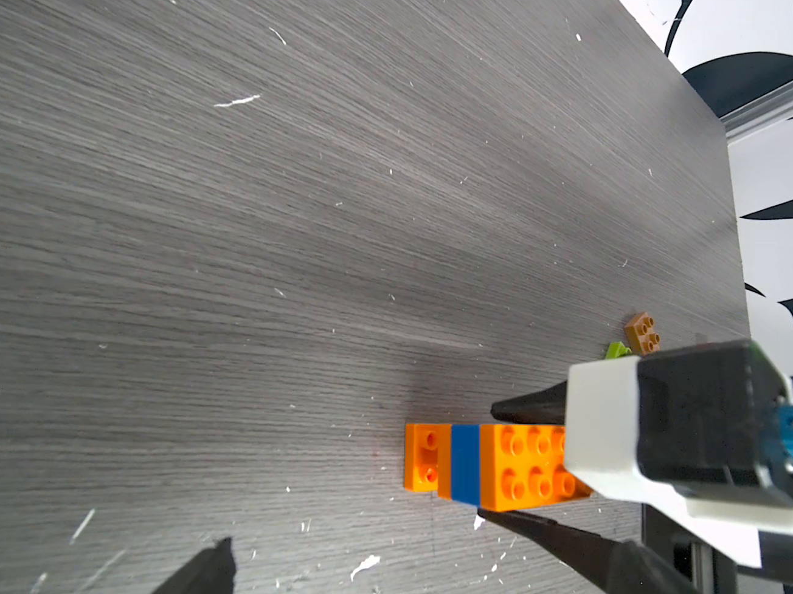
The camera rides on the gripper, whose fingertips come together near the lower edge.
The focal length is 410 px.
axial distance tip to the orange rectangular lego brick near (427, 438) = 4.1 inches
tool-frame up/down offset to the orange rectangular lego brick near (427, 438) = 1.9 inches down
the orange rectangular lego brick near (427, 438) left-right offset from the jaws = 0.3 inches to the right
